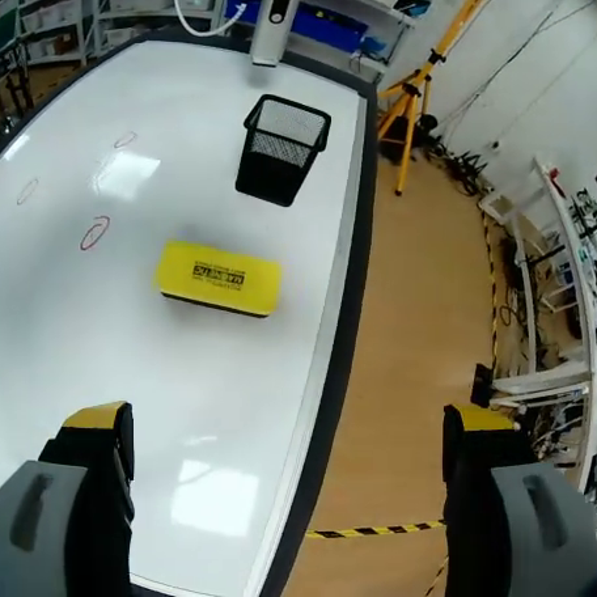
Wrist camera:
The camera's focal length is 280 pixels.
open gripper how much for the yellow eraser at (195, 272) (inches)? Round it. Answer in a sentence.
Side to side, the width of the yellow eraser at (195, 272) is about 2 in.
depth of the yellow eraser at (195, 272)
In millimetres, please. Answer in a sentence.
Relative to the camera, the yellow eraser at (195, 272) sits at a depth of 231 mm.
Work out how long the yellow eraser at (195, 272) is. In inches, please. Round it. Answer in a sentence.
Lengthwise, the yellow eraser at (195, 272) comes in at around 4 in.
